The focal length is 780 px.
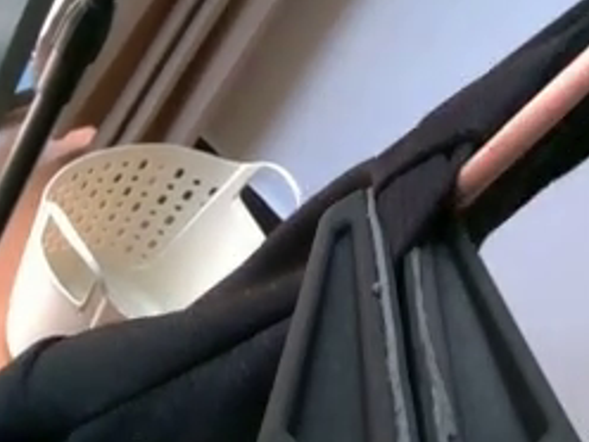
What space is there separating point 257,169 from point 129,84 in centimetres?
34.5

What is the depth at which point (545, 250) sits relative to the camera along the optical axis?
4.653ft

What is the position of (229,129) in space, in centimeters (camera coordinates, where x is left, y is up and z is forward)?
(13.4, 19.1, 161.3)

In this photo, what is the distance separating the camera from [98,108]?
4.956ft

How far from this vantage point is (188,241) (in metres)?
1.389

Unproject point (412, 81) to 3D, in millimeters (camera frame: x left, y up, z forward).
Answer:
(-215, 254, 1400)

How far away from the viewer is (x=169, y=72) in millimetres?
1428

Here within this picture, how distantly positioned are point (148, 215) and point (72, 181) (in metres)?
0.203

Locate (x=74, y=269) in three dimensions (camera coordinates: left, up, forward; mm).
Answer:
(294, -65, 1045)

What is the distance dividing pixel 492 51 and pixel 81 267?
30.25 inches

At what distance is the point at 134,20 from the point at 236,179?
325 mm

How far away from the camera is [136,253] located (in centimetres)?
139.5

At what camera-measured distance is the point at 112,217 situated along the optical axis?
133.1cm

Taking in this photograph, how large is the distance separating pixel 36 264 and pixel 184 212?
0.330 m

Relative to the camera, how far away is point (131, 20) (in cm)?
134.2

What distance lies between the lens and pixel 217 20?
1.368 metres

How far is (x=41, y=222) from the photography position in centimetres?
104.4

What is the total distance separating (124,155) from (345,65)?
1.506 feet
